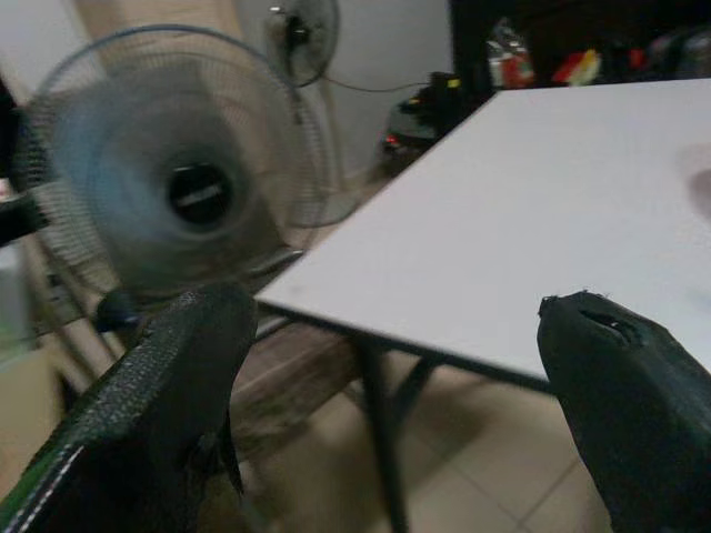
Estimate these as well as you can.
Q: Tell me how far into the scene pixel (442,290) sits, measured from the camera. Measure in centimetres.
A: about 36.1 cm
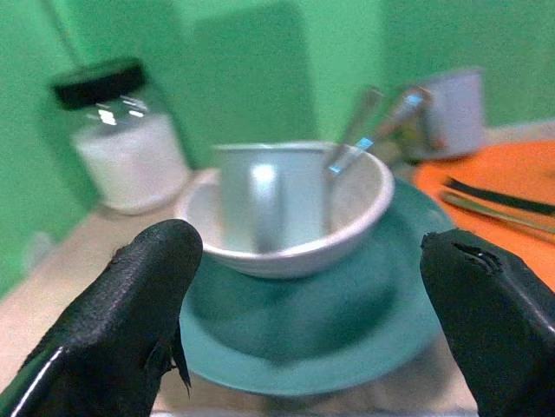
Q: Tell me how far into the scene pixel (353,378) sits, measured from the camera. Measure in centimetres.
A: about 17.7 cm
